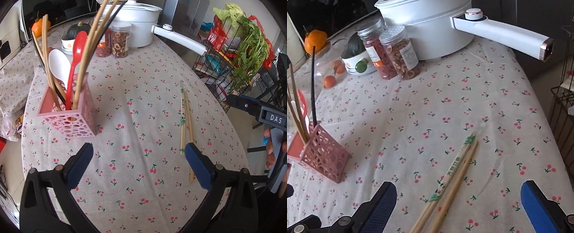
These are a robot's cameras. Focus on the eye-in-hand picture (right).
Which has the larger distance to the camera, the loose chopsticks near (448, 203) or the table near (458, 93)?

The table, by depth.

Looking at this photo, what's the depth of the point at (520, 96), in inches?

11.5 in or so.

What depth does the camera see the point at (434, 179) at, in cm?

Roughly 24.7 cm from the viewpoint.

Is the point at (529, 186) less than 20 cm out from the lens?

yes

